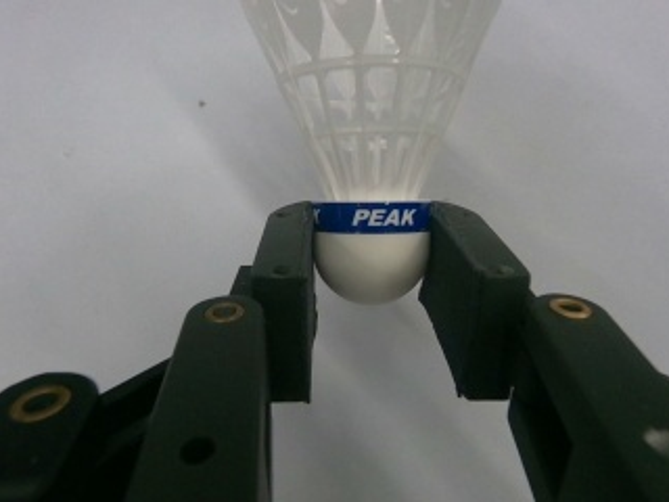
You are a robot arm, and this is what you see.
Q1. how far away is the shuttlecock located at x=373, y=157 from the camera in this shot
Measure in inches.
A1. 3.8

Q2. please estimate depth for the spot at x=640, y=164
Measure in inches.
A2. 5.8

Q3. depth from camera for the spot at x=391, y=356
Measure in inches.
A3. 5.3

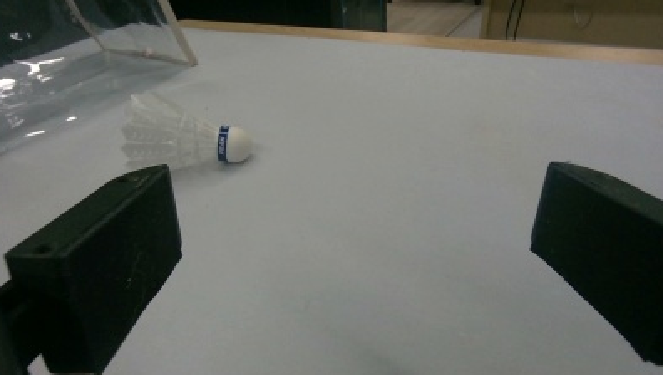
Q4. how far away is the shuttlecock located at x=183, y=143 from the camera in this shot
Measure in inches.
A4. 10.2

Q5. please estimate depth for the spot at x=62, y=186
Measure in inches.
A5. 10.6

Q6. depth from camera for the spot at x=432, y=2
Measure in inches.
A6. 113.7

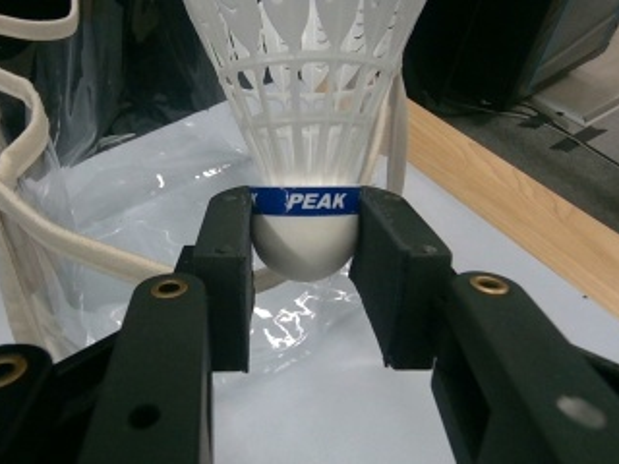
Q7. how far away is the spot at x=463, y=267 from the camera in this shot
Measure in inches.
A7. 14.2

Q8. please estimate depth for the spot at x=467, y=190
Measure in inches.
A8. 17.6

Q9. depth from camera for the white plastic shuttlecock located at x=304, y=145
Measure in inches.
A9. 3.9

